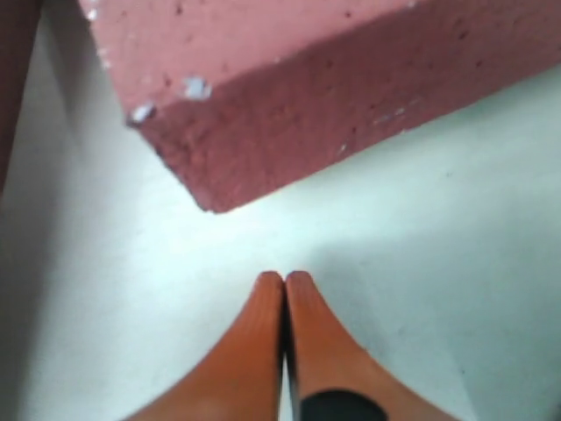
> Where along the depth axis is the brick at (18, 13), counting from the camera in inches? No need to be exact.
About 5 inches
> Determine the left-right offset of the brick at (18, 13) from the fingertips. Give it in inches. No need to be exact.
Left: 3 inches
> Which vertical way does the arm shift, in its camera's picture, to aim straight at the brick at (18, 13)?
Up
